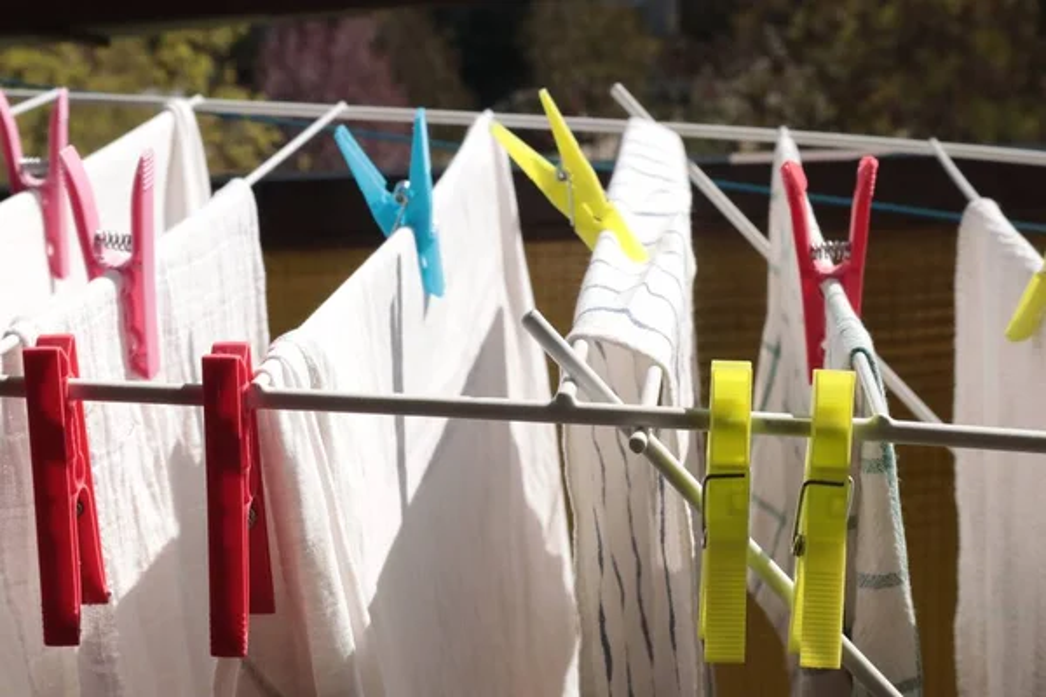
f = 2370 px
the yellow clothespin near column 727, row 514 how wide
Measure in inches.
~0.4 in.
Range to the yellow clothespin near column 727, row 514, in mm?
~577 mm.
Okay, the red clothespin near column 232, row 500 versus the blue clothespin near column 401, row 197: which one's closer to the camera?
The red clothespin.
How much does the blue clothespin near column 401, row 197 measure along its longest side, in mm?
~62 mm.
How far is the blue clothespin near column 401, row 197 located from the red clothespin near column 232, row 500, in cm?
~18.8 cm.
